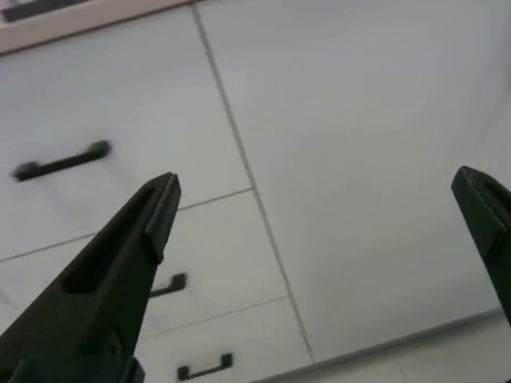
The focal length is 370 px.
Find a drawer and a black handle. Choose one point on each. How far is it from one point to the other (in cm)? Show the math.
Drawer: pixel (116, 85), depth: about 37.6 cm
Black handle: pixel (29, 170), depth: about 39.7 cm
Gap in the image plane: about 13.4 cm
Depth gap = 39.7 - 37.6 = 2.1 cm
Straight-line distance = sqrt(gap in the image plane^2 + depth gap^2) = sqrt(13.4^2 + 2.1^2) = 13.6 cm
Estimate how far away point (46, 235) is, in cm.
46.8
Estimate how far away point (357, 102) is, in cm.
42.8
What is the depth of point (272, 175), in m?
0.465
